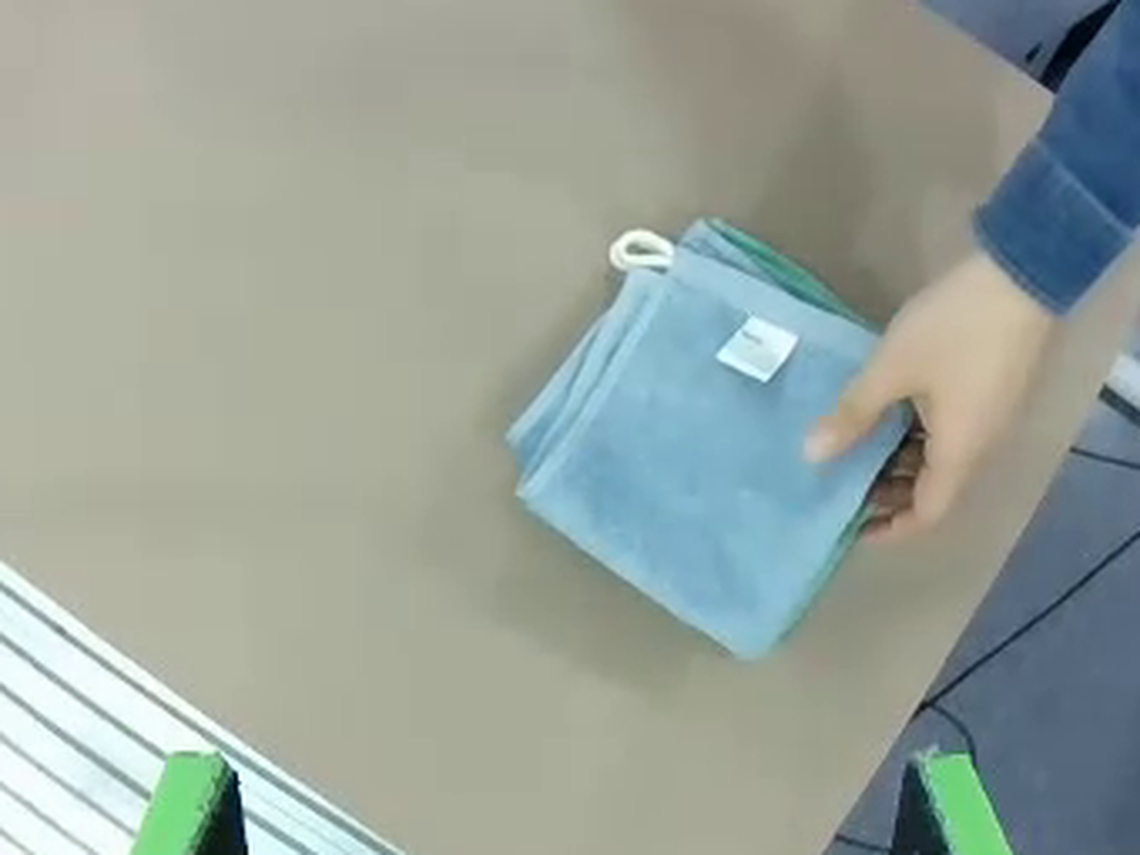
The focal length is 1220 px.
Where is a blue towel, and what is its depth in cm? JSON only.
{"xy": [662, 434], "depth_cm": 64.6}
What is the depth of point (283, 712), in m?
0.651
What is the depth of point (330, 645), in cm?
65.7
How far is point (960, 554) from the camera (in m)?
0.683
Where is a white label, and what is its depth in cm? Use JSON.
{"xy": [759, 347], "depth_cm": 64.9}
